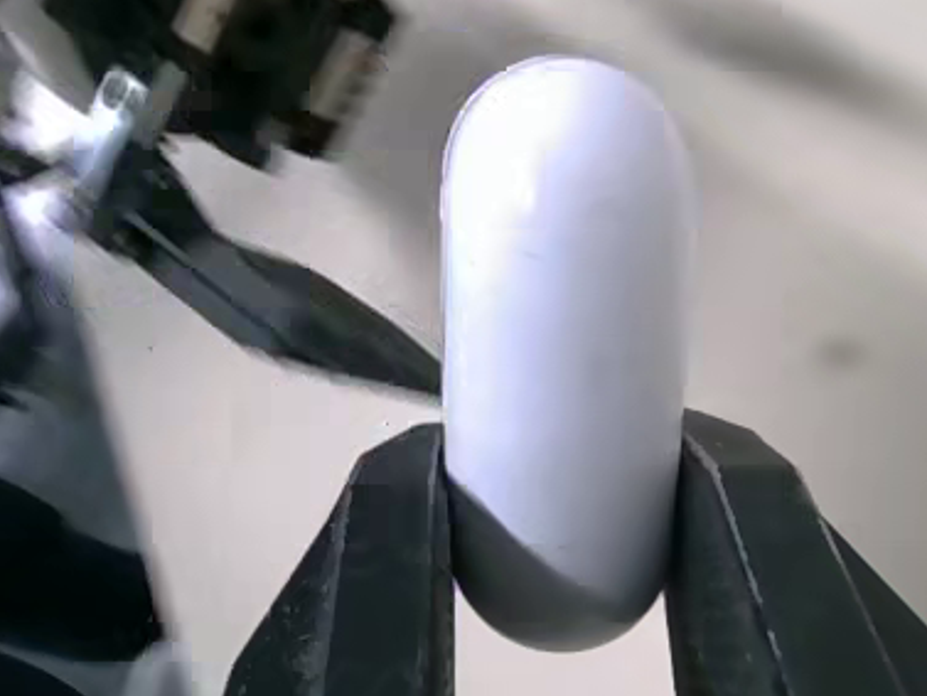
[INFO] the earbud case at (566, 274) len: 0.05 metres
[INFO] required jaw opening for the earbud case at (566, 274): 0.02 metres
